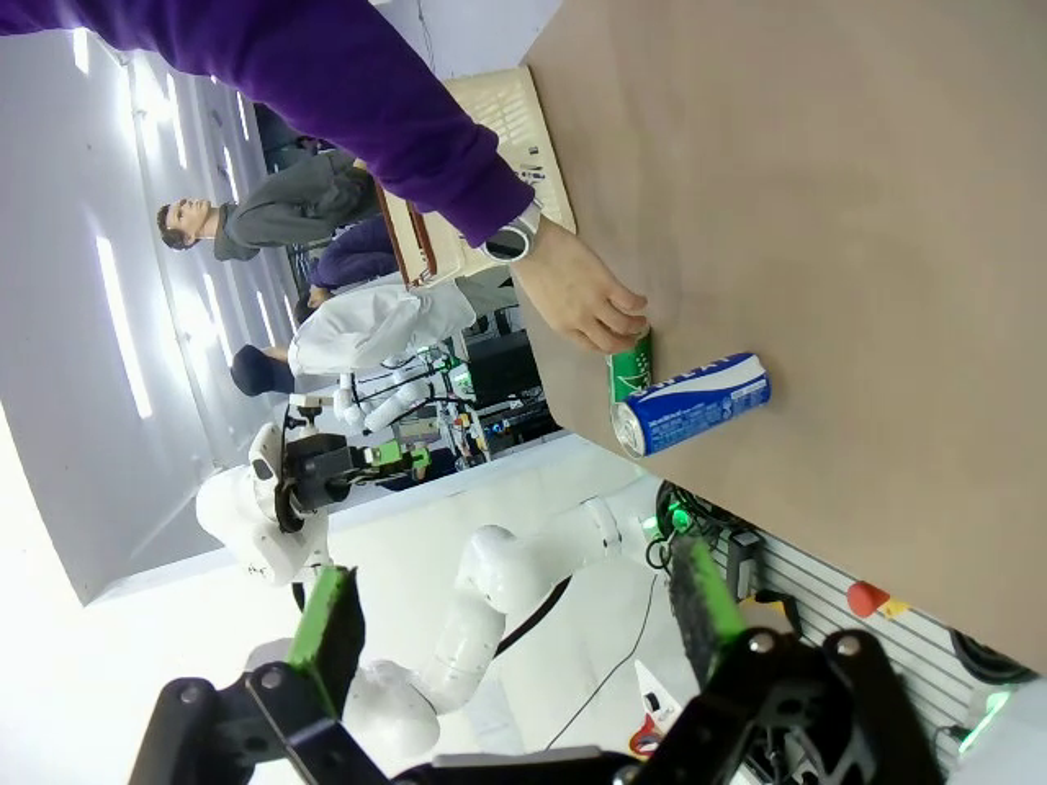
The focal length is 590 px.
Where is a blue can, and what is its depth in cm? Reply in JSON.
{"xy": [689, 404], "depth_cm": 46.0}
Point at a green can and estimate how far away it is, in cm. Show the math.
Position in the image: (627, 367)
Endpoints: (609, 367), (650, 365)
Apparent size = sqrt((650 - 609)^2 + (367 - 365)^2) = 41 px
Actual size ≈ 4.8 cm
Depth = focal length * actual size / apparent size = 590 * 4.8 / 41 = 69.1 cm
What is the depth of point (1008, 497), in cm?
26.0
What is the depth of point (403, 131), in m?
0.417
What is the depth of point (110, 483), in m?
2.406
